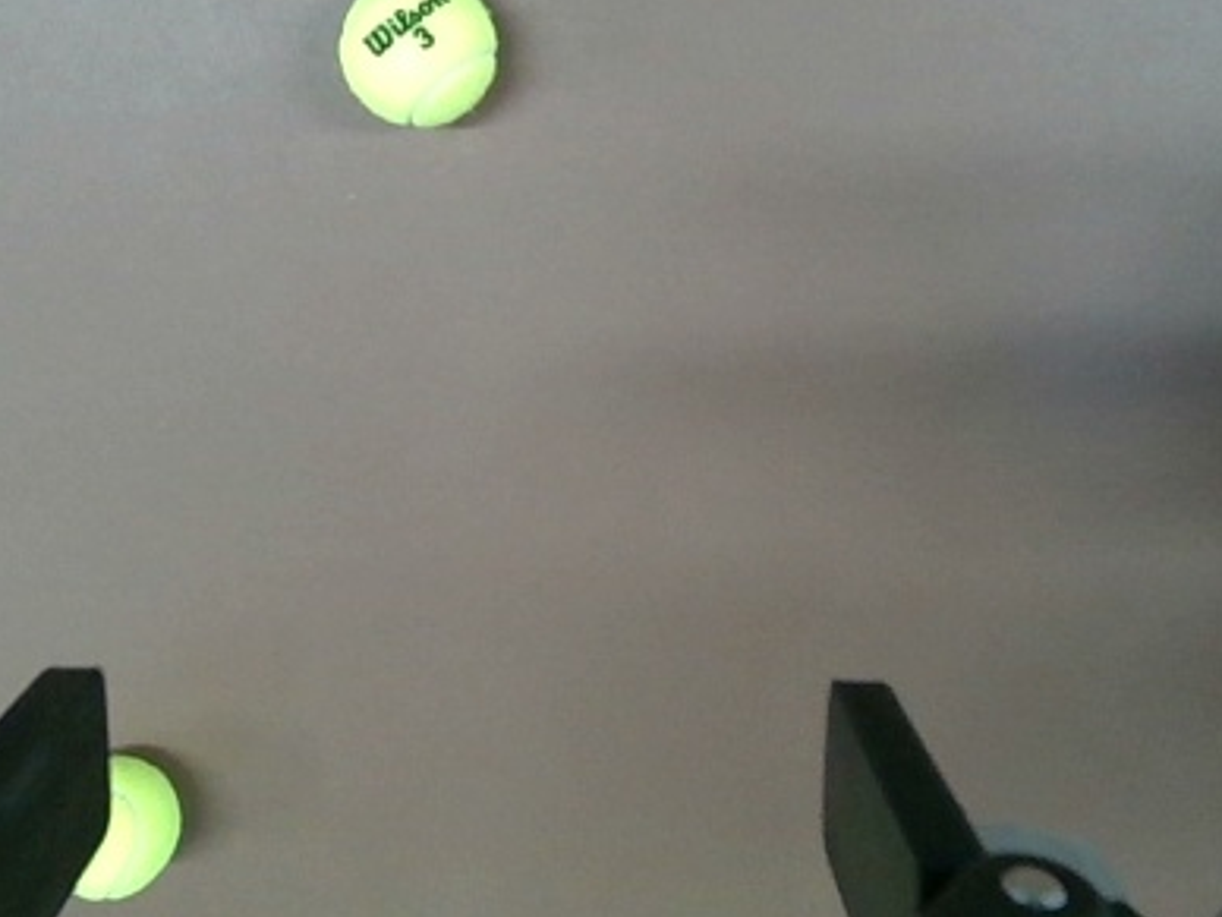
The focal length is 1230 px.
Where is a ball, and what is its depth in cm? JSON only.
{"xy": [417, 51], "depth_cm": 51.5}
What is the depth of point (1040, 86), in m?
0.574
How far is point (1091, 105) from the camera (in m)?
0.575
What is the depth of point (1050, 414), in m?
0.602
